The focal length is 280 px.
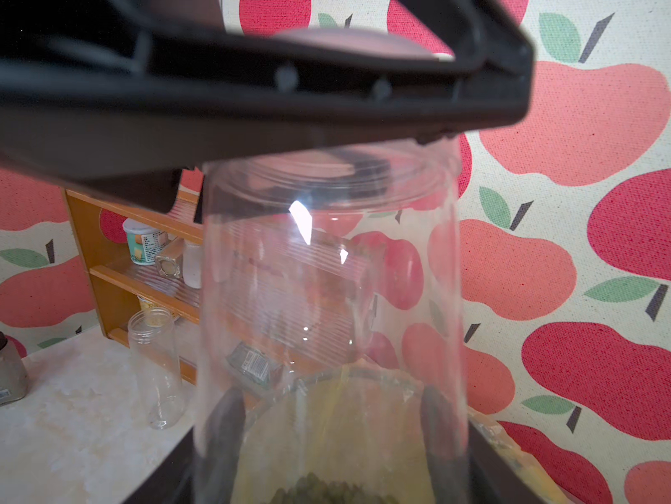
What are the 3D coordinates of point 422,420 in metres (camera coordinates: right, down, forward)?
(0.019, 0.035, 0.064)

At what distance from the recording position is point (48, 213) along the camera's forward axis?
50.2cm

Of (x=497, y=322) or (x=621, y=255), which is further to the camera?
(x=497, y=322)

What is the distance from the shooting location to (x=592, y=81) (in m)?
0.34

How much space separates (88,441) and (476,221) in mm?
662

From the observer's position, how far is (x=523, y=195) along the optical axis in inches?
16.12

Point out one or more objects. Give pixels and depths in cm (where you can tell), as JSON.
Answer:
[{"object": "tall jar", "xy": [155, 367], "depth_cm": 40.4}, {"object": "clear jar", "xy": [328, 284]}]

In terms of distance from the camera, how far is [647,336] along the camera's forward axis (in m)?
0.38

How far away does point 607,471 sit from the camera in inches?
17.58

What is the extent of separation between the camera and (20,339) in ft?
1.76

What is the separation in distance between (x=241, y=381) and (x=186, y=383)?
0.54m

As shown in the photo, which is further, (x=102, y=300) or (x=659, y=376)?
(x=102, y=300)

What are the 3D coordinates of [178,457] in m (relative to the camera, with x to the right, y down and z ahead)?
(-0.036, 0.044, 0.065)

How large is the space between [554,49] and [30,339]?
0.98 m

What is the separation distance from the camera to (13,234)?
0.47 meters

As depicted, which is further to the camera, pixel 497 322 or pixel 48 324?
pixel 48 324

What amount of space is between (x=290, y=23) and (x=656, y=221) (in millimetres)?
624

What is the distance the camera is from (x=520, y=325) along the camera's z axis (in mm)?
460
